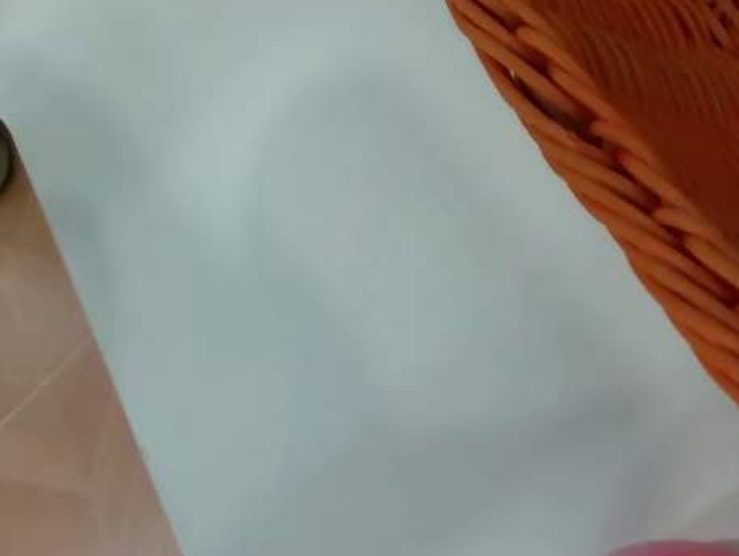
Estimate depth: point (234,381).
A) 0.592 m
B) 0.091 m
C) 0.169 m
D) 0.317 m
D

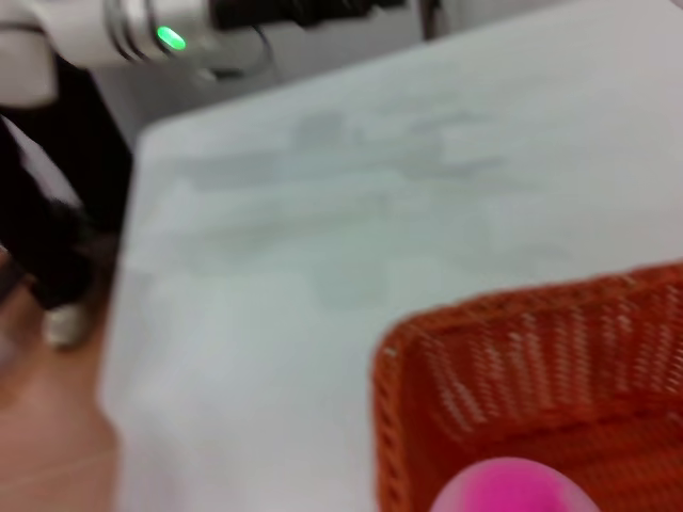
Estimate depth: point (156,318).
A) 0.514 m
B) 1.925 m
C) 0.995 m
A

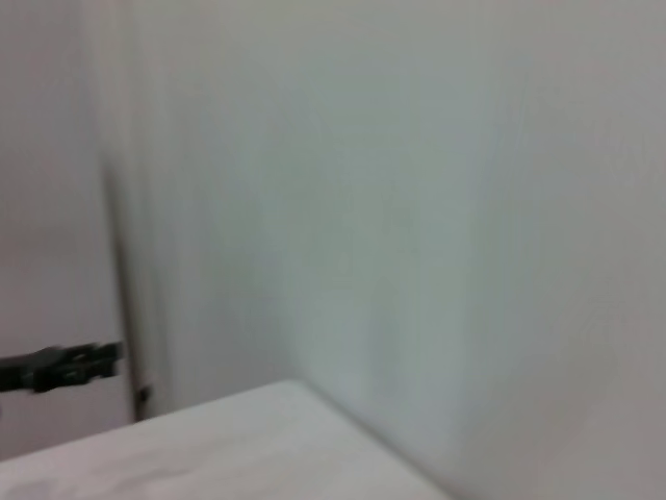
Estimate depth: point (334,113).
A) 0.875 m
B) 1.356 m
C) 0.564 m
C

